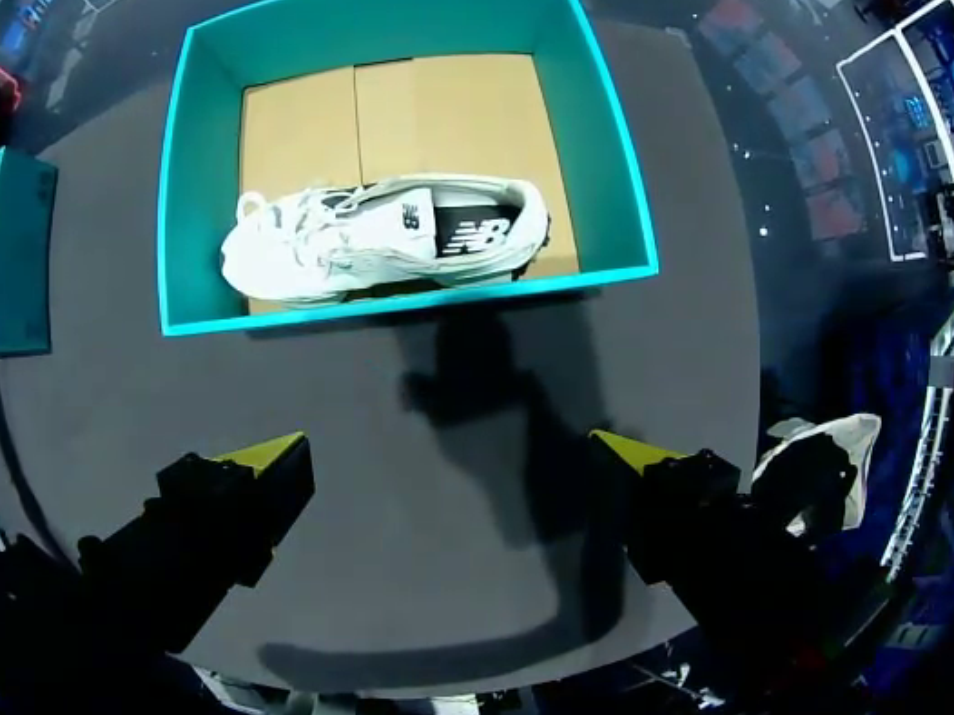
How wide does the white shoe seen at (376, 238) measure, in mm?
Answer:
77 mm.
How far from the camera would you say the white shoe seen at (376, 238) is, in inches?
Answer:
10.8 in.
